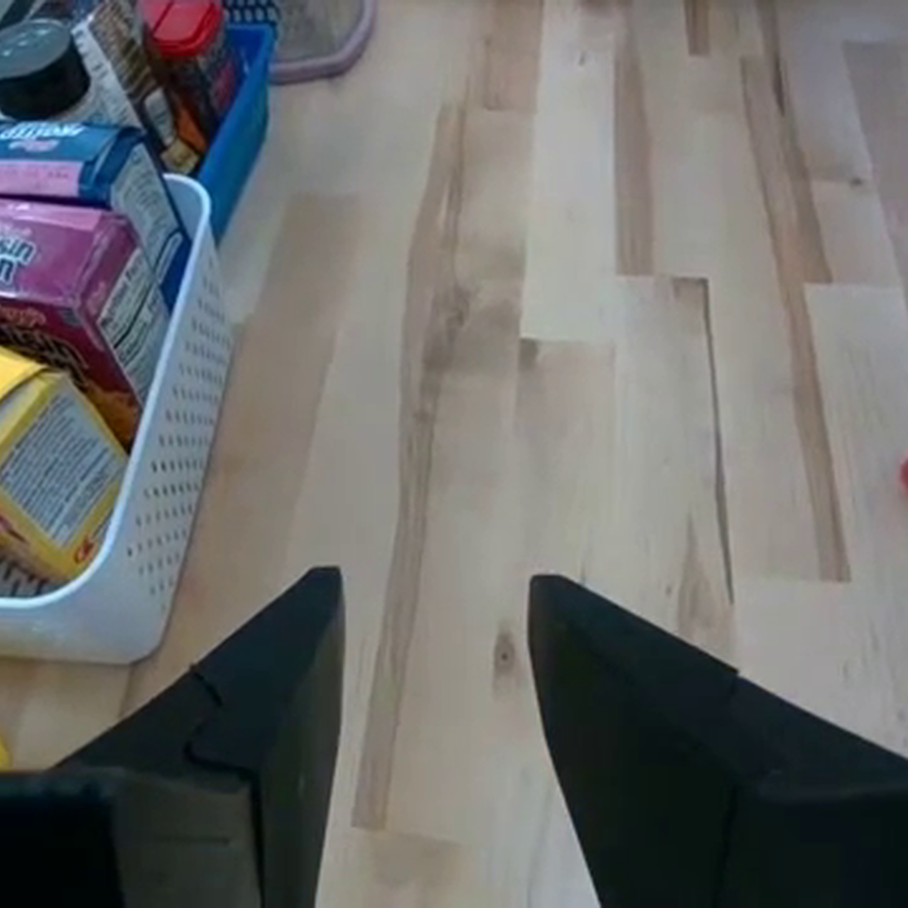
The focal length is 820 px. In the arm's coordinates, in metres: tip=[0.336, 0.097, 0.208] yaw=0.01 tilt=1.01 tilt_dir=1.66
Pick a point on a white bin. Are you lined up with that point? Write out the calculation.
White bin: pixel (94, 621)
Spot straight below the gripper: (472, 887)
Error right in the picture ≈ -0.116 m
Error up in the picture ≈ 0.069 m
Picture right, in the arm's axes = (cos(yaw), sin(yaw)) = (cos(0.01), sin(0.01)) = (1.000, 0.010)
Picture up, in the arm's axes = (-sin(yaw), cos(yaw)) = (-0.010, 1.000)
Move = error right * picture right + error up * picture up = -0.116 * (1.000, 0.010) + 0.069 * (-0.010, 1.000) = (-0.117, 0.068) m
New position = tip + move = (0.336, 0.097) + (-0.117, 0.068) = (0.219, 0.165) m
Length of the move = sqrt((-0.117)^2 + 0.068^2) = 0.135 m
Lined up (within 0.02 m)? 0.135 >= 0.02, so no
